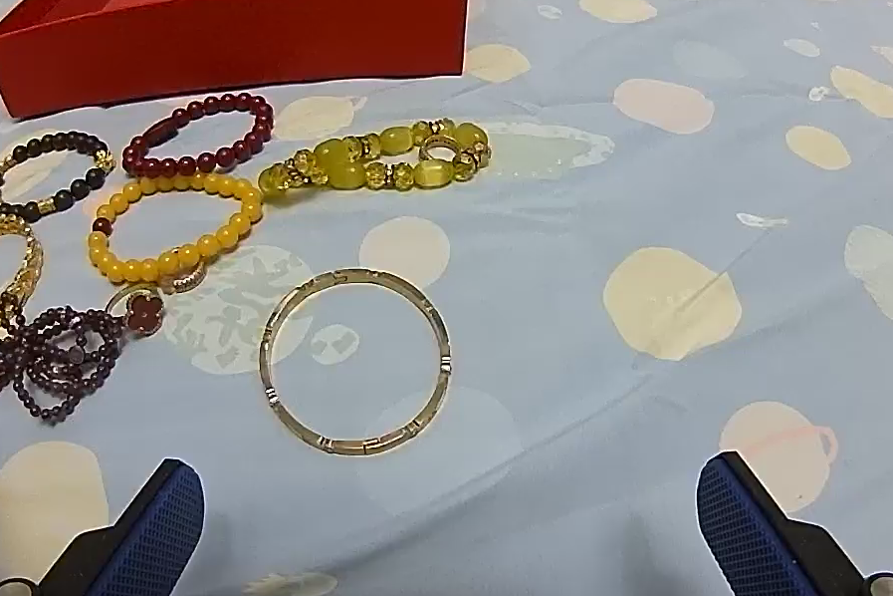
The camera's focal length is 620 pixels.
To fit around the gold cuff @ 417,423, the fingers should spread 0.06 m.
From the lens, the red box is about 0.24 m away.
